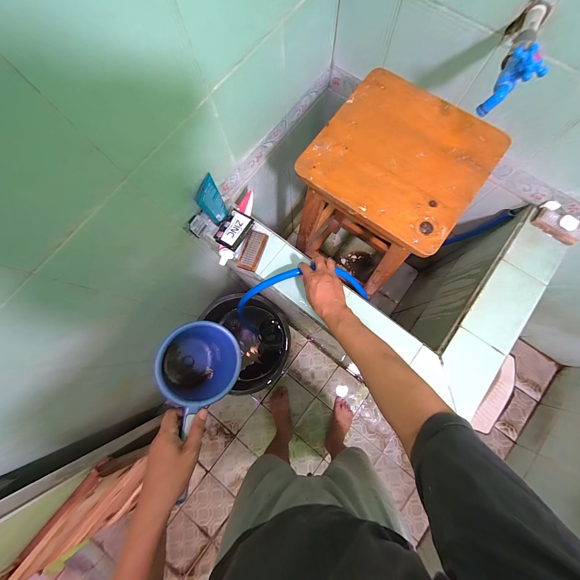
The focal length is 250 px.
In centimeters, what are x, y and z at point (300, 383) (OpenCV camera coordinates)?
(5.3, 48.8, 128.7)

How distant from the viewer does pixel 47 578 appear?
1.296 m

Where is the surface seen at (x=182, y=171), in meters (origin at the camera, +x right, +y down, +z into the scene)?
(-0.206, -0.227, 0.473)

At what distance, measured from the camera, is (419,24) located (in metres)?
0.502

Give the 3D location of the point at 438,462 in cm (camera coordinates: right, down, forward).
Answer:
(16.5, 19.1, 27.5)

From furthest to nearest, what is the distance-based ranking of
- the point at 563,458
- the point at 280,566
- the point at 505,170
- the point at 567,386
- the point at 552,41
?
1. the point at 567,386
2. the point at 563,458
3. the point at 505,170
4. the point at 552,41
5. the point at 280,566

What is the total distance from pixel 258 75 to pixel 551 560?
746 mm

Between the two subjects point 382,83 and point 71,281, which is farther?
point 382,83

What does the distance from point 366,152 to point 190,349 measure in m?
0.535

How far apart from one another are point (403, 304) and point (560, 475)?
0.747 meters

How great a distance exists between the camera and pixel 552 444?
2.975 feet

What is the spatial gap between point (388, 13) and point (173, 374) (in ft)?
2.895

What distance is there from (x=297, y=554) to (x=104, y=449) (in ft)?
2.807

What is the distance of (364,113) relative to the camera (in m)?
0.479

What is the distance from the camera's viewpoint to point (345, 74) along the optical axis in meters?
0.681

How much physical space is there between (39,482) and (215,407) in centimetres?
71.3

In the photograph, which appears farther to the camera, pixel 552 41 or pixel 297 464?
pixel 297 464

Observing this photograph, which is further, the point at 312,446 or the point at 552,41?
the point at 312,446

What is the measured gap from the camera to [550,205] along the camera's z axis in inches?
24.00

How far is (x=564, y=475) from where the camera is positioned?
82.1 cm

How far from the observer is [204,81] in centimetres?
40.5

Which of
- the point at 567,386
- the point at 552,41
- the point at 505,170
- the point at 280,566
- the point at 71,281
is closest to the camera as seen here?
the point at 280,566

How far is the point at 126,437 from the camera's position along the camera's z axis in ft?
2.981
